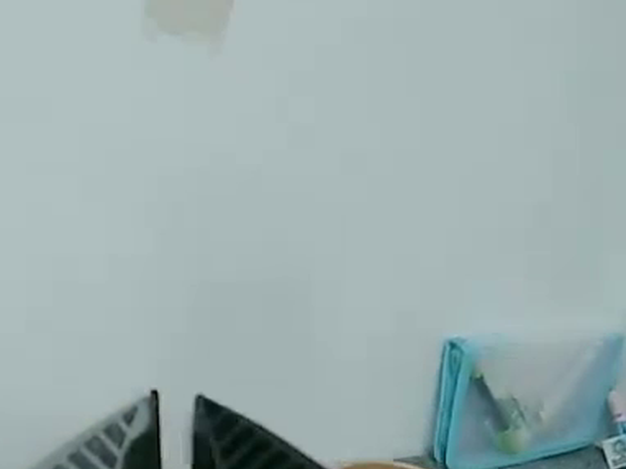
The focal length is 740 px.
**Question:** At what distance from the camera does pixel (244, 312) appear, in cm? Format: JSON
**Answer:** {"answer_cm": 56.0}

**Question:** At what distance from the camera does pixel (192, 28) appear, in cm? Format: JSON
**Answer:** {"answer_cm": 44.0}

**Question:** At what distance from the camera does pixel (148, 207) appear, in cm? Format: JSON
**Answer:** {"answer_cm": 48.8}

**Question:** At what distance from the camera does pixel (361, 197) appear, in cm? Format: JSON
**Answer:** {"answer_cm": 55.6}

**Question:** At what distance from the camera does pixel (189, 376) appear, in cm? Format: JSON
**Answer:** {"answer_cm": 55.7}

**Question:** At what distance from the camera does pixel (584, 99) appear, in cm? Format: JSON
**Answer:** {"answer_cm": 60.4}

